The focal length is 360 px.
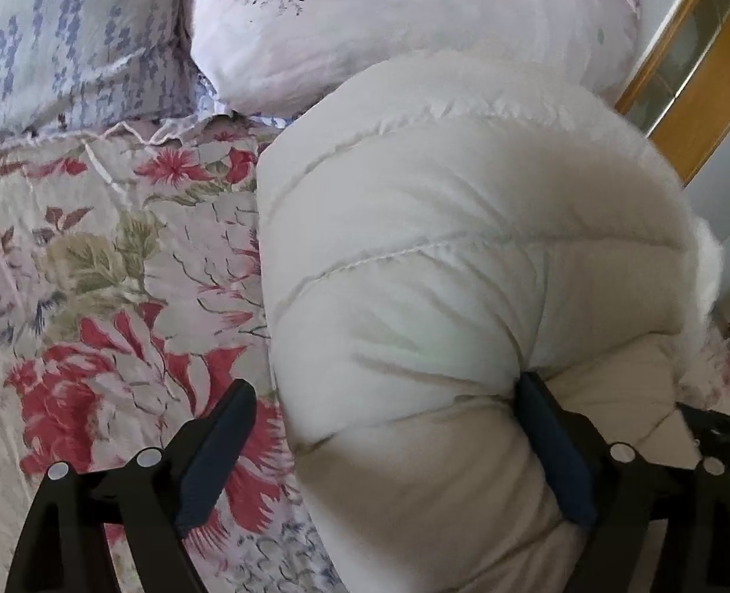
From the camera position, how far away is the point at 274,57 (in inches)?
8.20

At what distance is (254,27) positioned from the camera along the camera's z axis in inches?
7.46

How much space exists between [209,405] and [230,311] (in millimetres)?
47

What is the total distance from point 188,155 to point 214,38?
0.09 meters

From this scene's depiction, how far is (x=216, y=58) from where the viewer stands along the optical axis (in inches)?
8.00

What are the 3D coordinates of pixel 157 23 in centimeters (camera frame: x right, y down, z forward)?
(-15.2, -19.1, 16.9)

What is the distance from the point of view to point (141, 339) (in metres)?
0.14

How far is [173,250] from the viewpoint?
16.8 cm

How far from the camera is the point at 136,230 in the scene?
0.17 metres

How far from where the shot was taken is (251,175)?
0.22m

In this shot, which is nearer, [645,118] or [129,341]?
[129,341]

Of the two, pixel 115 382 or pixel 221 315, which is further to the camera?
pixel 221 315

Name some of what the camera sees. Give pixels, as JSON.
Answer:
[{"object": "cream quilted puffer coat", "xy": [446, 266]}, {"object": "floral bedspread", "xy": [64, 284]}]

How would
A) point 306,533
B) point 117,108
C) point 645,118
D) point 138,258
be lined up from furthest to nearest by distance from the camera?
point 645,118, point 117,108, point 138,258, point 306,533

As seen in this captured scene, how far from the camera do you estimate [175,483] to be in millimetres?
65

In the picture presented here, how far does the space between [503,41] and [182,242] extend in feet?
0.95

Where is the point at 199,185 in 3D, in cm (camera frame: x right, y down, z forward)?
(-10.5, -6.9, 20.3)

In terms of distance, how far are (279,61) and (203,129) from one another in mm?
75
